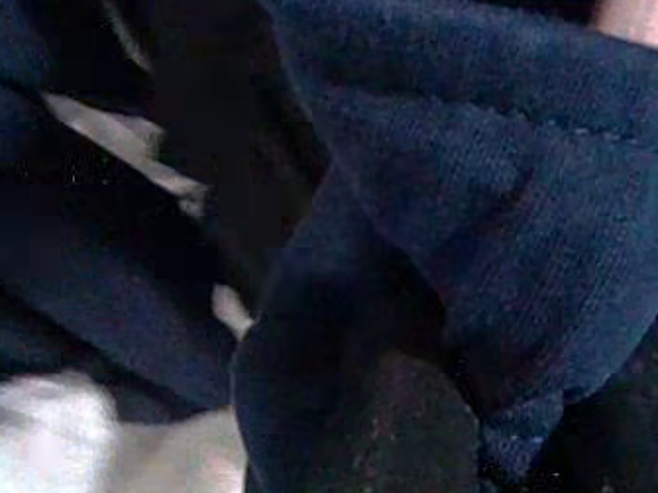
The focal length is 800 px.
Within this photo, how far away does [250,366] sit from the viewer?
109 mm

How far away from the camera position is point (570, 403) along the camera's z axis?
63 millimetres

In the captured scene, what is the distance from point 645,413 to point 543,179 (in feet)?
0.066

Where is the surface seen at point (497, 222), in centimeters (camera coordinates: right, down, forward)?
(1.4, -0.2, 6.4)

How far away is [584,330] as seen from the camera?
62 millimetres

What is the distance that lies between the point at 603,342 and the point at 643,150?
16mm

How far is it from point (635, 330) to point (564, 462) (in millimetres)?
12

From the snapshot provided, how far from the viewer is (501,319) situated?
6.4 cm

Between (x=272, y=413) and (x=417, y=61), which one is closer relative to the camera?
(x=417, y=61)

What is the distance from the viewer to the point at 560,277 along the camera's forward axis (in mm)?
62

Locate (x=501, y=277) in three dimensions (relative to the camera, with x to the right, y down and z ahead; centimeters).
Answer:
(1.4, 0.3, 6.4)

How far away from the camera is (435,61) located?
6.5cm

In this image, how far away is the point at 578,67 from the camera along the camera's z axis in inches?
2.35

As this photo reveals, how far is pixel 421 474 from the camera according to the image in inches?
2.35

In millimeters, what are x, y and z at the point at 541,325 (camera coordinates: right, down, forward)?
(17, 6, 63)

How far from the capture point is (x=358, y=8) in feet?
0.225

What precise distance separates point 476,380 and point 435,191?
16 millimetres
